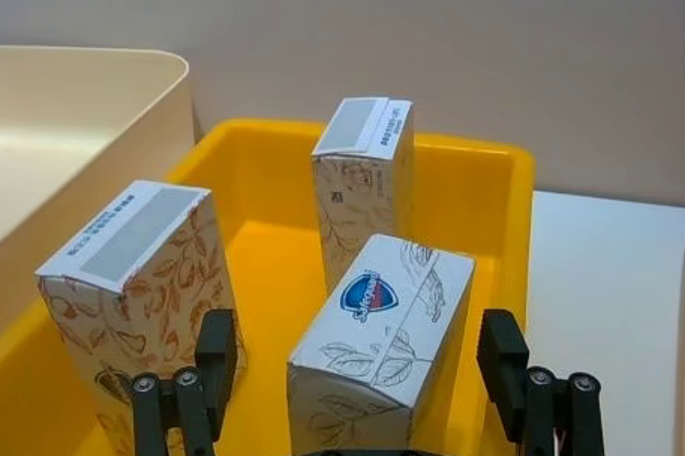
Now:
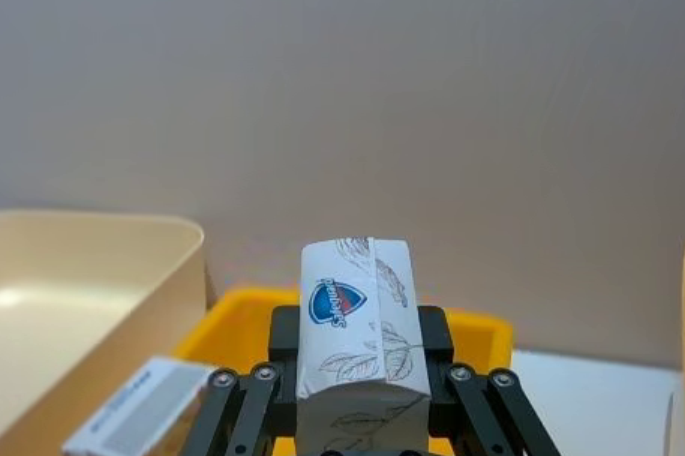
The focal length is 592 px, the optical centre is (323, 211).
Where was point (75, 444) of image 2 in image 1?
[51, 269]
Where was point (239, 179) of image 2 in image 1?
[225, 0]
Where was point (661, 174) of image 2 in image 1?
out of view
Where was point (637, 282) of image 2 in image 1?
[667, 113]
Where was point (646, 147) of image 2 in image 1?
out of view
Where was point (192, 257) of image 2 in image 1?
[176, 88]
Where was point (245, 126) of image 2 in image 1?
out of view
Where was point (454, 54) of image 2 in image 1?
out of view
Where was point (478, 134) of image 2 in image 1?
out of view
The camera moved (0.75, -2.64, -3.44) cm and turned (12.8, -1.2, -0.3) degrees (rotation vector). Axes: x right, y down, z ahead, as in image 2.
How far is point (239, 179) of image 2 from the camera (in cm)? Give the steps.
Same point in image 1: (225, 0)
Lens distortion: small
Corrected for the turn = (225, 0) rotated by (-12.8, 1.2, 0.3) degrees = (243, 140)
Disparity in y = 140 - 179 = -39 px
Pixels from centre = 140 - 211 = -71 px
Depth = (focal length * move down - pixels from centre * move ahead) / disparity = (592 * (-2.64) - (-71) * (-3.44)) / (-39) = (-1562.88 - 244.24) / (-39) = -1807.12 / (-39) = 46.3 cm
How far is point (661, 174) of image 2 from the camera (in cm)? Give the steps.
Same point in image 1: out of view, so can't triangulate
Depth by eye ≈ 36.4 cm
